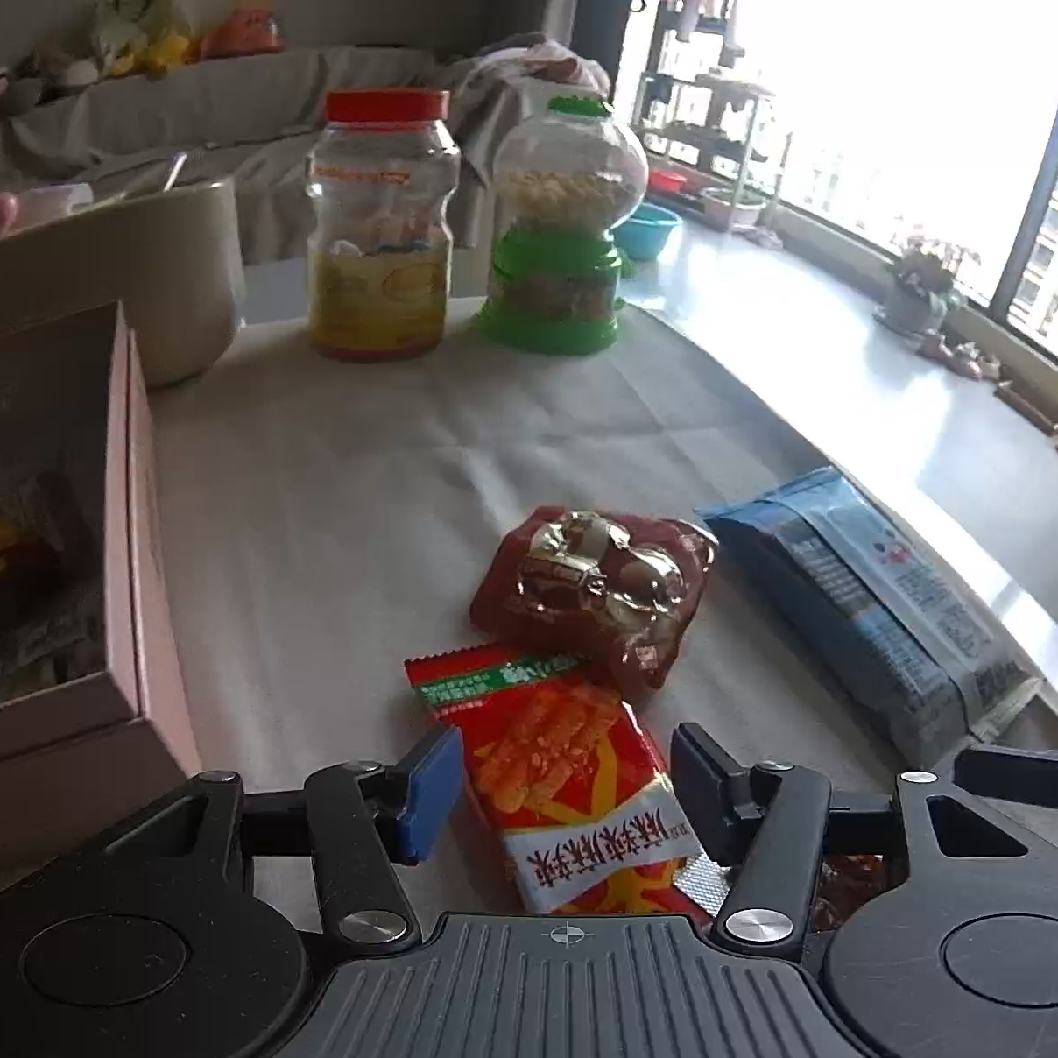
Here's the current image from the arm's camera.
Input: If objects in the photo were listed from top to bottom, which of the green candy dispenser or the red spicy-strip snack pack @ (577, 779) would come earlier?
[1] the green candy dispenser
[2] the red spicy-strip snack pack
Output: [1]
Input: If a plate must go to the right of both the green candy dispenser and the red-lidded plastic jar in the image, which one must it go beside, the green candy dispenser or the red-lidded plastic jar?
[1] the red-lidded plastic jar
[2] the green candy dispenser
Output: [2]
Input: Right or left: which direction should I push the pink box @ (133, 545) to widen its gap from the photo's centre line?
[1] right
[2] left
Output: [2]
Input: If the camera image is displayed rotated a half-turn, which side, left or right, would the green candy dispenser be on relative to the red-lidded plastic jar?
[1] left
[2] right
Output: [1]
Input: If the dark red nut pack @ (596, 590) shifted slightly right in the frame, would the horizontal distance between the dark red nut pack @ (596, 590) and the long blue biscuit pack @ (870, 605) shrink?
[1] no
[2] yes
Output: [2]
Input: Which of the red spicy-strip snack pack @ (577, 779) or the green candy dispenser could the wrist camera touch with a shorter straight move?
[1] the green candy dispenser
[2] the red spicy-strip snack pack
Output: [2]
